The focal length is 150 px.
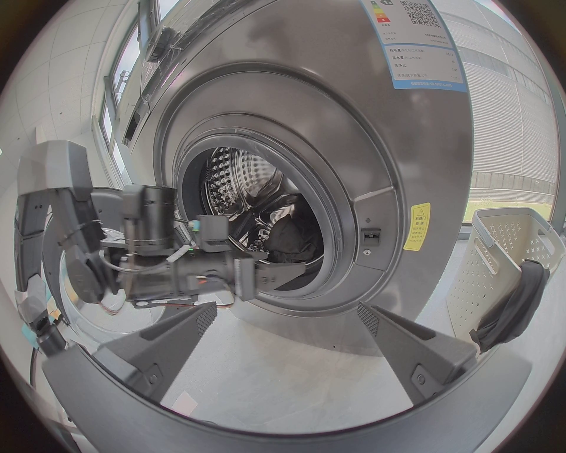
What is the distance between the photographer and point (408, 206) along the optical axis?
11.4cm

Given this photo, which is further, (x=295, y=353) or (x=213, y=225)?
(x=295, y=353)

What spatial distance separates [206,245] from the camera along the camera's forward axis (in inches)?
6.47

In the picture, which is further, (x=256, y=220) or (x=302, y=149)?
(x=256, y=220)

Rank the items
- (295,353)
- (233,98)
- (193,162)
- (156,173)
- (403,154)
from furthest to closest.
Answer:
1. (295,353)
2. (156,173)
3. (193,162)
4. (233,98)
5. (403,154)

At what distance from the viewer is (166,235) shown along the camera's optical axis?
0.131 metres

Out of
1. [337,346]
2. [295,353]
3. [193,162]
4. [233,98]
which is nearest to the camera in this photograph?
[233,98]

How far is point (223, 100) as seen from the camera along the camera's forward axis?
0.442ft

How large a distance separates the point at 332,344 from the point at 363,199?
0.446 metres

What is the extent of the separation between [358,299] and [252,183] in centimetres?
48.4

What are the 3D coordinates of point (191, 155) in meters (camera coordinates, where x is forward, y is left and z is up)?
(0.191, 0.135, 0.104)

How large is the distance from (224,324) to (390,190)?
75.8 cm

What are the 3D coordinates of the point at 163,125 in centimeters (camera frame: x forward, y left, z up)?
(17.8, 19.3, 16.2)

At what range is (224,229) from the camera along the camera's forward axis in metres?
0.179

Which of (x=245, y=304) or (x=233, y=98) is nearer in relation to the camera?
(x=233, y=98)

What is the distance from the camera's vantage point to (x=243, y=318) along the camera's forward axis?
56.3 centimetres

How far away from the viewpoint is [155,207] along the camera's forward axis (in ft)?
0.389

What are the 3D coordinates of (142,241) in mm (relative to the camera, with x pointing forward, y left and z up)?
(113, 133, -15)

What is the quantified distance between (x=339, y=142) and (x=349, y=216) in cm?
7.5

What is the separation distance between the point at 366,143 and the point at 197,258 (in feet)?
0.655

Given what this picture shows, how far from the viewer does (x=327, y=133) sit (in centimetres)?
11.9

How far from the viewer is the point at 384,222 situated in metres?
0.138

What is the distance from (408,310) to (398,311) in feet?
0.054
